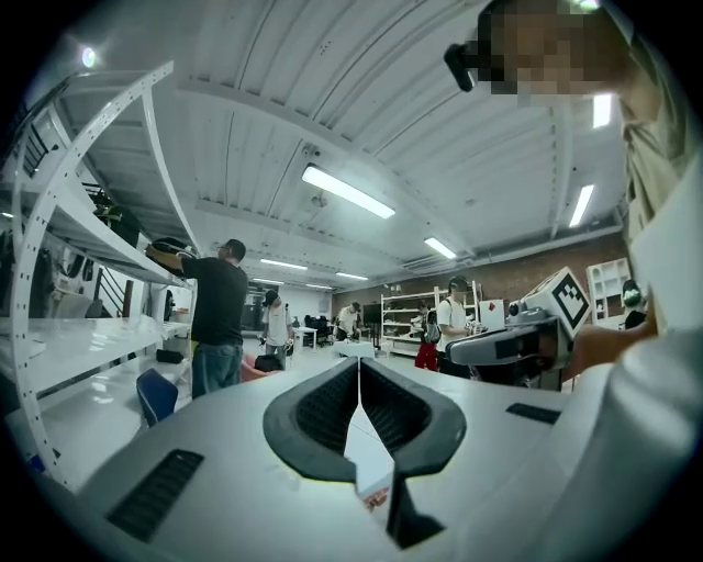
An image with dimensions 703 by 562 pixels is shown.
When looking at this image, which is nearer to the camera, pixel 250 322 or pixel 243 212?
pixel 243 212

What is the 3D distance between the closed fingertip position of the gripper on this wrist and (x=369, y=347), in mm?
3734

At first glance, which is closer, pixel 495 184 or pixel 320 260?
pixel 495 184

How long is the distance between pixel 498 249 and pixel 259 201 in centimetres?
516.6

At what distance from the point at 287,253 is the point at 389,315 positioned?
379.8cm

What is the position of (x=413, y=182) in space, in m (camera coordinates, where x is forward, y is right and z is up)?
(1.941, 0.776, 1.261)

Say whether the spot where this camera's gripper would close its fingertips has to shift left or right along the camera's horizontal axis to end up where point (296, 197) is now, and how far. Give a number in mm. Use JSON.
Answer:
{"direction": "left", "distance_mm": 888}

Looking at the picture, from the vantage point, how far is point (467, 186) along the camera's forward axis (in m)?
1.828

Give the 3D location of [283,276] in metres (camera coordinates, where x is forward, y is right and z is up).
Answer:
(5.156, -2.293, 0.076)

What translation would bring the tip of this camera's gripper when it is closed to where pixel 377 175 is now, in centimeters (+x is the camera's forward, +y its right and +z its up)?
(151.4, 23.9, 117.7)

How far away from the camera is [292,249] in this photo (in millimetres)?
4226

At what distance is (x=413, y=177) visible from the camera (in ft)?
6.054

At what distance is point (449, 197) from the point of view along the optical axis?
6.905ft

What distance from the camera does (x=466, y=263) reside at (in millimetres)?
3918

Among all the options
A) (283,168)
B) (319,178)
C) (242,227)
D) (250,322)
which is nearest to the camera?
(319,178)

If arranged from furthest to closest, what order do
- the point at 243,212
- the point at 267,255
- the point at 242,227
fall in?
the point at 267,255 > the point at 242,227 > the point at 243,212

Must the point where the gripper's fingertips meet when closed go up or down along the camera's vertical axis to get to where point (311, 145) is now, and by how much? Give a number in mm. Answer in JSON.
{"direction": "up", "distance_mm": 1460}

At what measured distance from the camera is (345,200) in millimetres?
2367

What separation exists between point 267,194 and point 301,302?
12.949 ft

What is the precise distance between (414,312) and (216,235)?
582.6 cm

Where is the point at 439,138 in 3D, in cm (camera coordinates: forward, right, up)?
(127.3, 86.4, 141.6)

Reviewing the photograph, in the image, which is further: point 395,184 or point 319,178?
point 395,184

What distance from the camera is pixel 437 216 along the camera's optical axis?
2411 millimetres

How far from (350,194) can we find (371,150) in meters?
0.541

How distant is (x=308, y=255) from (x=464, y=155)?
13.620 ft

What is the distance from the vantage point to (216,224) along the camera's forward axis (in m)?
2.859

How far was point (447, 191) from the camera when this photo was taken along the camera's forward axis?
2.004 metres
